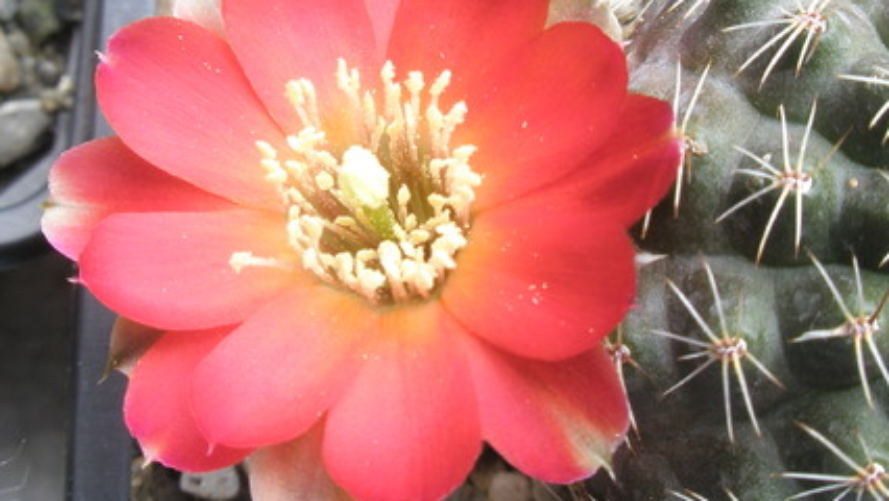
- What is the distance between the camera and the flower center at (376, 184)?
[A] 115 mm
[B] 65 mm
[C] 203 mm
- [A] 115 mm
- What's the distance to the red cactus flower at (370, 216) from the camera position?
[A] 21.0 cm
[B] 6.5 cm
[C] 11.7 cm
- [C] 11.7 cm
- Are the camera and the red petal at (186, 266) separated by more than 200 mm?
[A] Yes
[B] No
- [B] No
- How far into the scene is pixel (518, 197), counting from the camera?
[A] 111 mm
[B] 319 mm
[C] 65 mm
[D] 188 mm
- [A] 111 mm
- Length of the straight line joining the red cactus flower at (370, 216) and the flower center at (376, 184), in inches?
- 0.1 in
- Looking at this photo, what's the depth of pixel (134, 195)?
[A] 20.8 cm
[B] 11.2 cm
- [B] 11.2 cm
